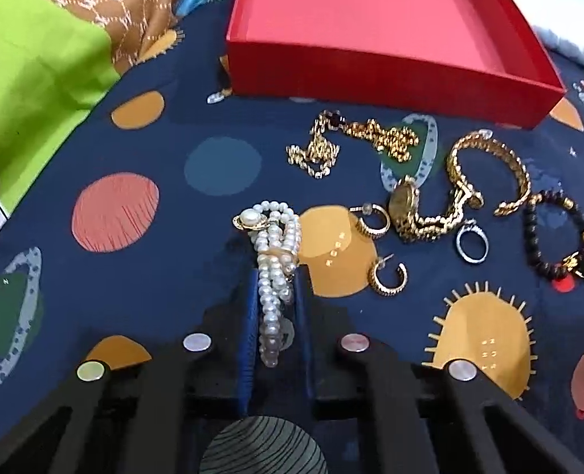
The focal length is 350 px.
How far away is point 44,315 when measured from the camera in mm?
129

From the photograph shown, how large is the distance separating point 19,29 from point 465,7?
39.2cm

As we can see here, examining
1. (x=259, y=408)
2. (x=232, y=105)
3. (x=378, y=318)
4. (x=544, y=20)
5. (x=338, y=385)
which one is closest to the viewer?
(x=338, y=385)

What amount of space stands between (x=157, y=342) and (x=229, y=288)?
39 millimetres

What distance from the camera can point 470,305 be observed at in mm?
151

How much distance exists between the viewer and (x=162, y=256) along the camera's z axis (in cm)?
15.1

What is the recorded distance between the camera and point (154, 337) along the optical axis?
13.3cm

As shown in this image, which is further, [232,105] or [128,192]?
[232,105]

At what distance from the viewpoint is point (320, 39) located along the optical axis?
0.769 ft

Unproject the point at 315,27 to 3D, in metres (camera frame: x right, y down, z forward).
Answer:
(0.020, -0.163, 0.239)

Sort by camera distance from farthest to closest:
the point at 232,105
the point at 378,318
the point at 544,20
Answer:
the point at 544,20 → the point at 232,105 → the point at 378,318

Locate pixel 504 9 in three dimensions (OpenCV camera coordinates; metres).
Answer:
(0.203, -0.198, 0.229)

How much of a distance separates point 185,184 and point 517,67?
0.919ft

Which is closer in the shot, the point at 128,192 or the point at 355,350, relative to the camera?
the point at 355,350

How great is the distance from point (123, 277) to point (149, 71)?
160 millimetres

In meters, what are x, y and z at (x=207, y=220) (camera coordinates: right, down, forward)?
(-0.040, -0.007, 0.163)

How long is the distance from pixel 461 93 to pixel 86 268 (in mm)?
237

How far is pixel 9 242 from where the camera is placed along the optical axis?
0.14m

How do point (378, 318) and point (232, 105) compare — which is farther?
point (232, 105)

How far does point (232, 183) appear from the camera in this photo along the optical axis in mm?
174

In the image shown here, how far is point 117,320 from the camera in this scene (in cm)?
13.4

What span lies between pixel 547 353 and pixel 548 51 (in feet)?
1.26

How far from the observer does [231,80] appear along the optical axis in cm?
19.8
